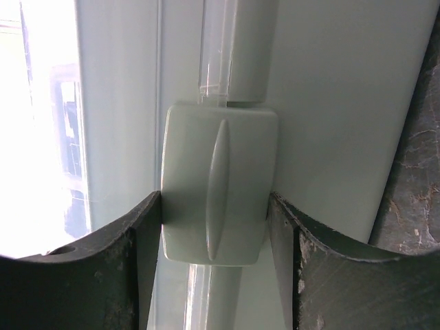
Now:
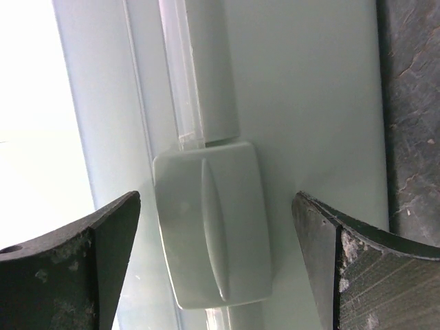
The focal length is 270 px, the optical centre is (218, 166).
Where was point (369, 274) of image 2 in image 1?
on the gripper
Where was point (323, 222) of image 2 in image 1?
on the gripper
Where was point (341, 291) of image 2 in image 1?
on the gripper
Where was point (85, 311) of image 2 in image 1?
on the gripper
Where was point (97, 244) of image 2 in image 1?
on the gripper
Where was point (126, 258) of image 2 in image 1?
on the gripper
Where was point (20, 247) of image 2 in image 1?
on the gripper
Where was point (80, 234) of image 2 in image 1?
on the gripper
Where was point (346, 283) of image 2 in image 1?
on the gripper
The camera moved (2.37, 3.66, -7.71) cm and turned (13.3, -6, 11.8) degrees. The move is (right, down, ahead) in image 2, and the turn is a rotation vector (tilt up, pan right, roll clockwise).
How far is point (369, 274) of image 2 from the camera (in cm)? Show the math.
Same point in image 1: it moves with the camera, so can't triangulate
Estimated depth ≈ 7.6 cm
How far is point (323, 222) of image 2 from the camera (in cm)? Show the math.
Same point in image 1: it moves with the camera, so can't triangulate
Estimated depth ≈ 10.7 cm
